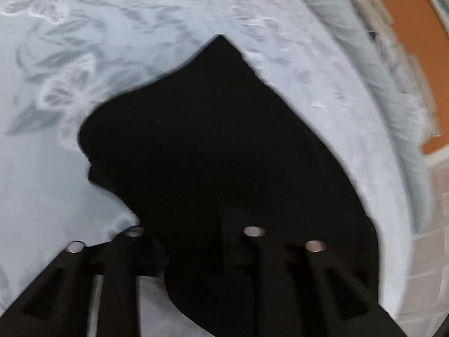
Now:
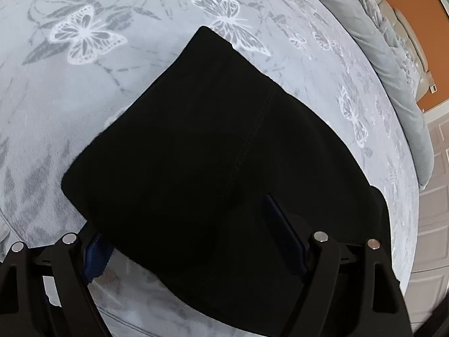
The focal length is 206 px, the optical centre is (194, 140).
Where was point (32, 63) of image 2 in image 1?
[17, 136]
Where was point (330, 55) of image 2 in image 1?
[348, 116]
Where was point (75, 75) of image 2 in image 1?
[66, 165]
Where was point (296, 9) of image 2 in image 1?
[319, 60]
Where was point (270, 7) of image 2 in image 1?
[296, 61]
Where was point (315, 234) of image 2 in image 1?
on the gripper
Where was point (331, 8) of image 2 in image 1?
[350, 53]
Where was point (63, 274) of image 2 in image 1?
on the gripper
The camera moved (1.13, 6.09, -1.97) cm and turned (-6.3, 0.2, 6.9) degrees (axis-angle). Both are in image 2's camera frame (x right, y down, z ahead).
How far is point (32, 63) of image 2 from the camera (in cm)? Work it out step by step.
Match in image 1: (17, 136)
Lens distortion: too large to triangulate
Depth by eye ≈ 11.5 cm
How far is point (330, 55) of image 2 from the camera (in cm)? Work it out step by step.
Match in image 1: (348, 116)
Lens distortion: too large to triangulate
Depth by eye ≈ 34.0 cm
